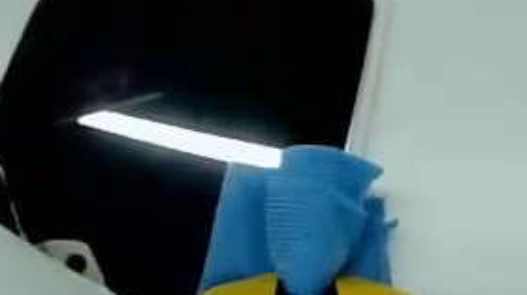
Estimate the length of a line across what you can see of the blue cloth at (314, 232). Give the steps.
True size ≈ 5.4 cm
Edge pixels: (216, 211), (387, 249)
Size in pixels = sqrt((387 - 216)^2 + (249 - 211)^2) = 175 px
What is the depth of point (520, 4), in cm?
15.2
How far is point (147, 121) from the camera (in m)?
0.17
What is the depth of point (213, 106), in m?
0.17
